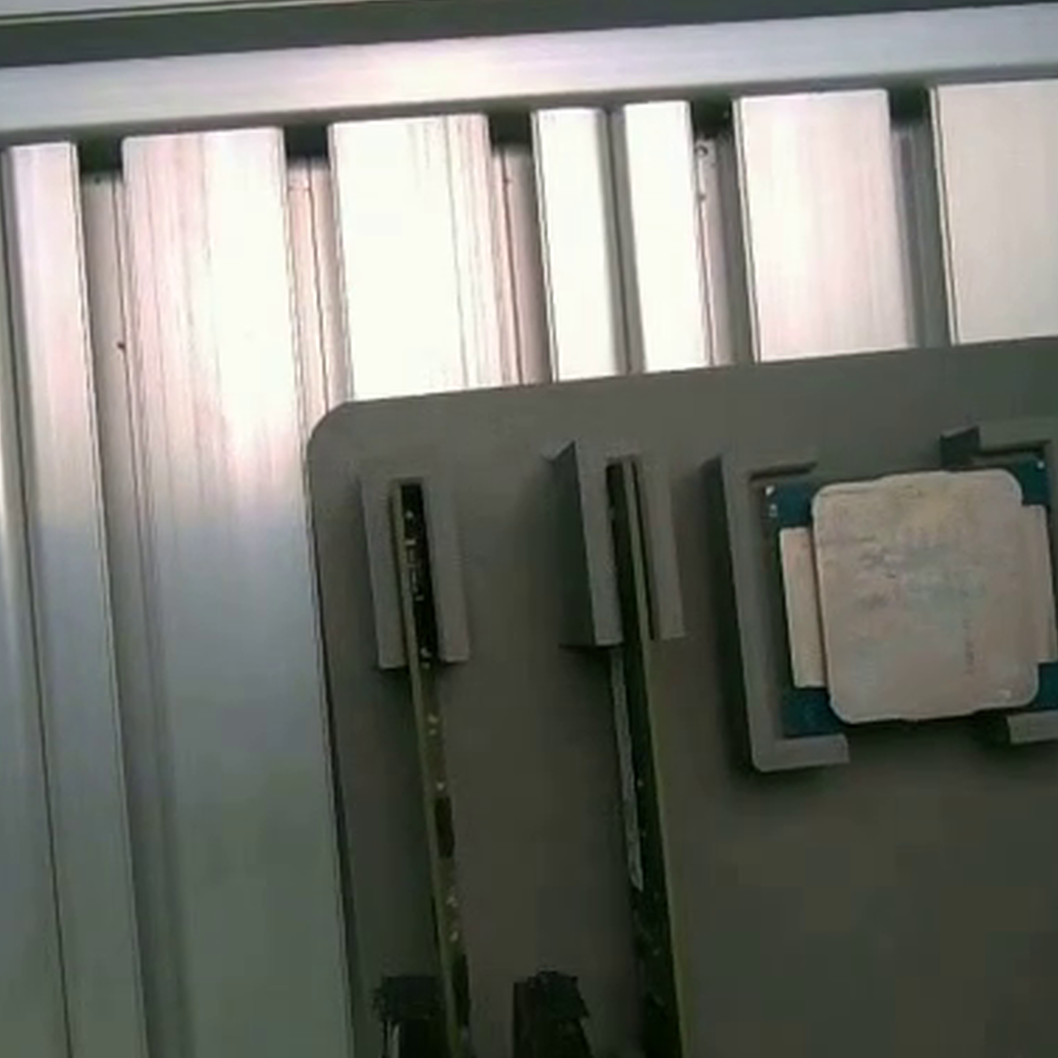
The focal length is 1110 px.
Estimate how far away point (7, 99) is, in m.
0.215
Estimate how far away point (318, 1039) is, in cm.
21.2
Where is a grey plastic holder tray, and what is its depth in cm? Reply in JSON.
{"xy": [927, 919], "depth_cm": 20.8}
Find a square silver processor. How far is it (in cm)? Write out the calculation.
Pixel: (927, 562)
Edge pixels: (922, 475), (945, 716)
Span in the image = sqrt((945 - 922)^2 + (716 - 475)^2) = 242 px
Actual span ≈ 4.3 cm
Depth = focal length * actual span / span in the image = 1110 * 4.3 / 242 = 19.7 cm
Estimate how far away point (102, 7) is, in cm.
21.3
